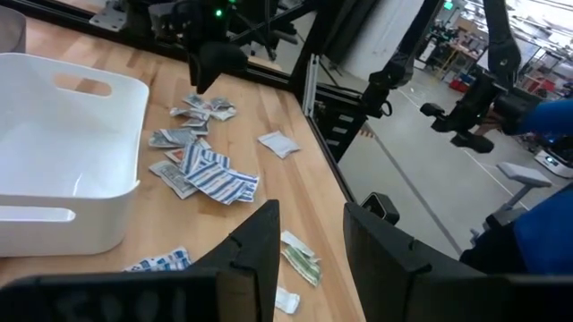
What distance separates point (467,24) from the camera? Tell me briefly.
Around 4.20 metres.
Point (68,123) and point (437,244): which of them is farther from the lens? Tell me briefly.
Point (437,244), it's more distant.
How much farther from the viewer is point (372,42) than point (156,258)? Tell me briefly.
My estimate is 3.52 metres.
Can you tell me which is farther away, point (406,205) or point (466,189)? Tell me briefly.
Point (466,189), it's more distant.
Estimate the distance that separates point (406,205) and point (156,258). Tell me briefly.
Roughly 2.18 metres in a straight line.
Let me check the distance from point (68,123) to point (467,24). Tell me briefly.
The distance is about 5.21 metres.
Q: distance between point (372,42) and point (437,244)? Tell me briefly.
My estimate is 2.82 metres.
